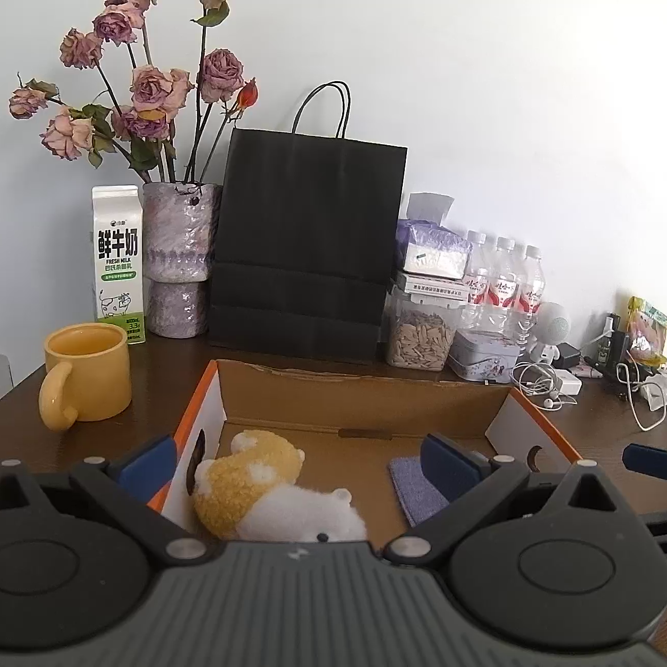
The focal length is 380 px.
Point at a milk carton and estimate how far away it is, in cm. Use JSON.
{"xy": [117, 262], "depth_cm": 48.4}
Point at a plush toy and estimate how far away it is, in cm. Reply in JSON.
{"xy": [250, 483], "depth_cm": 23.2}
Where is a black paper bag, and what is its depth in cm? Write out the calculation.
Location: (306, 241)
Endpoints: (221, 207), (396, 228)
Size in pixels = sqrt((396 - 221)^2 + (228 - 207)^2) = 176 px
Physical size ≈ 24.8 cm
Depth = focal length * physical size / size in pixels = 380 * 24.8 / 176 = 53.5 cm
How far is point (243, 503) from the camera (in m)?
0.22
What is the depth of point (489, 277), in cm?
60.3
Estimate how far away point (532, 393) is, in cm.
52.8
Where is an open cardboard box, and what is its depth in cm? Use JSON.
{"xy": [352, 395], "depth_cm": 38.0}
